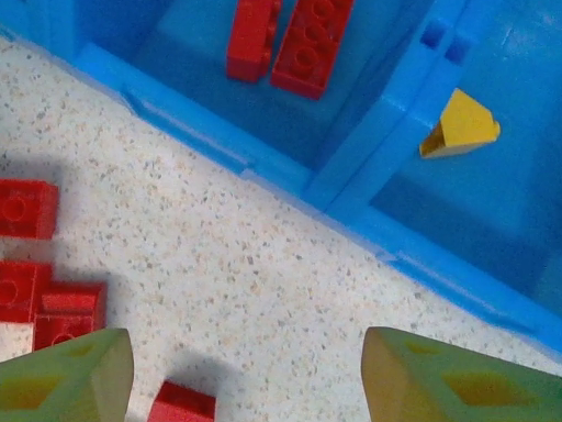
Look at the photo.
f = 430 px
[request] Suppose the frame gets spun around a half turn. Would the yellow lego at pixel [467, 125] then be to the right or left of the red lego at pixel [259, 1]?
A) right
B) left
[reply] B
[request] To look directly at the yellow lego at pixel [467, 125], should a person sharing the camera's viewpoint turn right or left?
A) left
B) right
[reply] B
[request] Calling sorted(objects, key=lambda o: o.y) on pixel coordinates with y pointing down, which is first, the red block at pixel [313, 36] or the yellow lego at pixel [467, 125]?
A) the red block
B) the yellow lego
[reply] A
